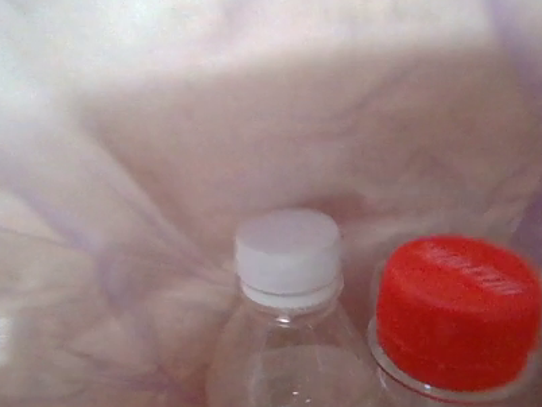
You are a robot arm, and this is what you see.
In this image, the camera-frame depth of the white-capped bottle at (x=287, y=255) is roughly 14.4 cm.
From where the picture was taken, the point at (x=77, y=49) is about 9.7 cm away.
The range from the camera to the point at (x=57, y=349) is 13.8 cm.
